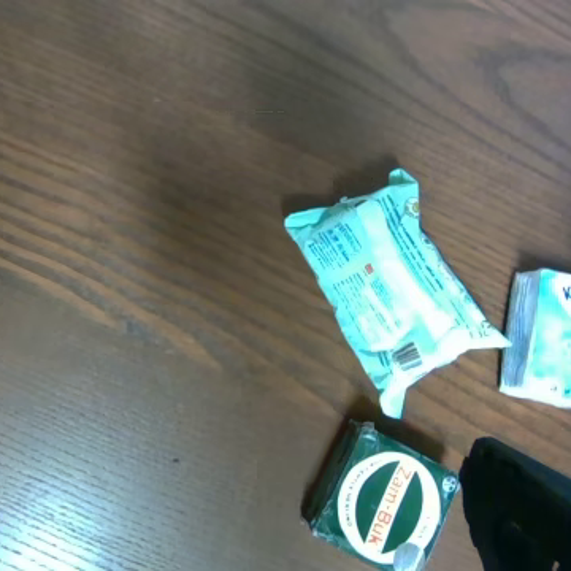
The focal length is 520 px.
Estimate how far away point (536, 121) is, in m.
0.336
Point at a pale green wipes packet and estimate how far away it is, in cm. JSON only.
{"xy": [413, 322], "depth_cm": 27.2}
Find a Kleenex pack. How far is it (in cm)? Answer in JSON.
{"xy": [563, 306], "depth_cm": 28.7}
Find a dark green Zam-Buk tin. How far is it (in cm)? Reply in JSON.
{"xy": [376, 508], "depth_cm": 26.7}
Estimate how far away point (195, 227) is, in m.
0.304
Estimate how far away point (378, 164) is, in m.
0.321
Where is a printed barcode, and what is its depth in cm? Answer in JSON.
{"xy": [405, 356], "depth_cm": 27.3}
